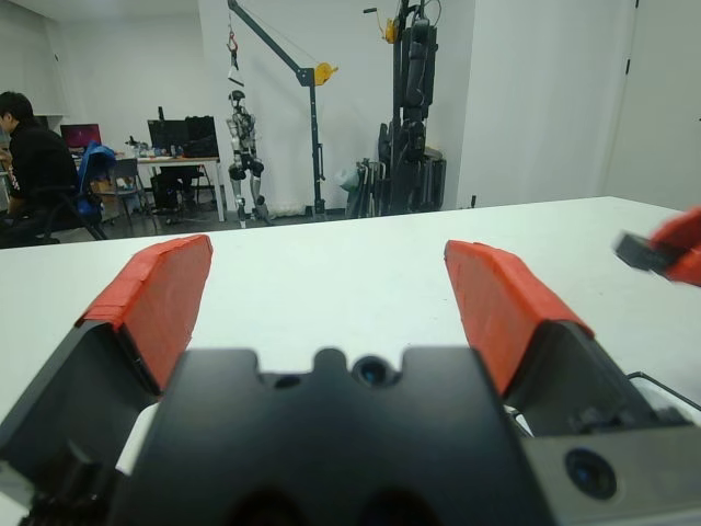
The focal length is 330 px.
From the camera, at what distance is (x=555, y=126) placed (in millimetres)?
2854

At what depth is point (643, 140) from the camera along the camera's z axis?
2.552 meters

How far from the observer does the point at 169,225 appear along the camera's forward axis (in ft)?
11.057

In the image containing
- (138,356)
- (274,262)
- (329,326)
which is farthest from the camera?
(274,262)

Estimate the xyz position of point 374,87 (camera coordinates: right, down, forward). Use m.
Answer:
(0.426, -1.811, 3.164)

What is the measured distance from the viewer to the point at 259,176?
306.0cm

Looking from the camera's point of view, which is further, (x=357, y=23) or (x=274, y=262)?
(x=357, y=23)

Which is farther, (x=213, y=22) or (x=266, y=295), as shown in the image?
(x=213, y=22)

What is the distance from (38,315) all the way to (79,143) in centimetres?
385.9

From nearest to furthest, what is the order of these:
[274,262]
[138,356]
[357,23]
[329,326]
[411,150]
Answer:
[138,356], [329,326], [274,262], [411,150], [357,23]

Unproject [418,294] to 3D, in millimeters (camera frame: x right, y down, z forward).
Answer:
(102, 21, 378)

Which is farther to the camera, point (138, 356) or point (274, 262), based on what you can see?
point (274, 262)

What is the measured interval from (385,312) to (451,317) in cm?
6.6

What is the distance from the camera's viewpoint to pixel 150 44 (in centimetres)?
317.9

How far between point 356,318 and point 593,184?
12.256 feet

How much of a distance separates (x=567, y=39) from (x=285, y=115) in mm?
2443

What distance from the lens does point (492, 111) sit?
2826mm

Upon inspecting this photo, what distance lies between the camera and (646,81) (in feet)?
8.031

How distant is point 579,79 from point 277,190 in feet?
9.308

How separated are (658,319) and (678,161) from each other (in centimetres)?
316.2

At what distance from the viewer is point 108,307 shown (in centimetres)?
7.5

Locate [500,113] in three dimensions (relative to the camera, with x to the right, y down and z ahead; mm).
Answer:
(1468, -1398, 2833)

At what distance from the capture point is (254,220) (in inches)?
129.83
